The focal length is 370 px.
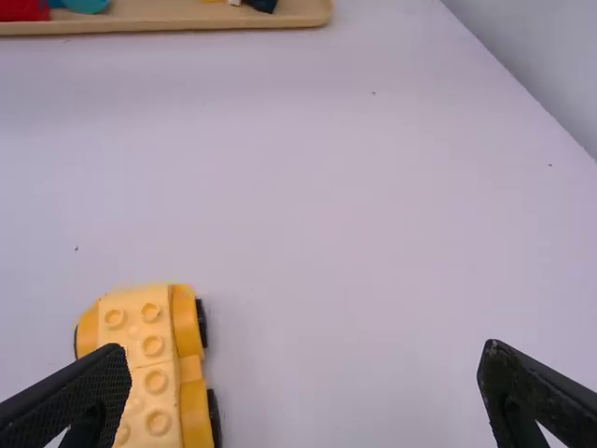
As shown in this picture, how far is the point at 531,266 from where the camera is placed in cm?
26.1

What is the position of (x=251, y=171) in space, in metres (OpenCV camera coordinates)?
(-0.037, -0.044, 0.280)

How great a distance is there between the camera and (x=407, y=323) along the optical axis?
0.737 ft

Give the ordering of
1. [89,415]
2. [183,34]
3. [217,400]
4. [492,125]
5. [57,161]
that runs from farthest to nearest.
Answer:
[183,34] → [492,125] → [57,161] → [217,400] → [89,415]

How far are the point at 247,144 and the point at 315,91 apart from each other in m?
0.099

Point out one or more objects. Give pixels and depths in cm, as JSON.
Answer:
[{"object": "car", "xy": [150, 374], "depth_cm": 15.5}]

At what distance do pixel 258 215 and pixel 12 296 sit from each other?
0.152 meters

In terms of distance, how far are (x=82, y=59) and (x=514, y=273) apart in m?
0.407

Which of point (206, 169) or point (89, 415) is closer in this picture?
point (89, 415)

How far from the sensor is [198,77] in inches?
13.33

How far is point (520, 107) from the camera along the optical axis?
1.231 ft

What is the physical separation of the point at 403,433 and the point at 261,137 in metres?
0.230

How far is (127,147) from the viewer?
0.280m

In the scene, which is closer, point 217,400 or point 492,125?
point 217,400

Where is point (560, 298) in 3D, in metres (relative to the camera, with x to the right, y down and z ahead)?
(0.179, 0.048, 0.248)

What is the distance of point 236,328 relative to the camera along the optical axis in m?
0.211

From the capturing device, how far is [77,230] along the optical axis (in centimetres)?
23.5

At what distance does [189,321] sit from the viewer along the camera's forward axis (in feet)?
0.582
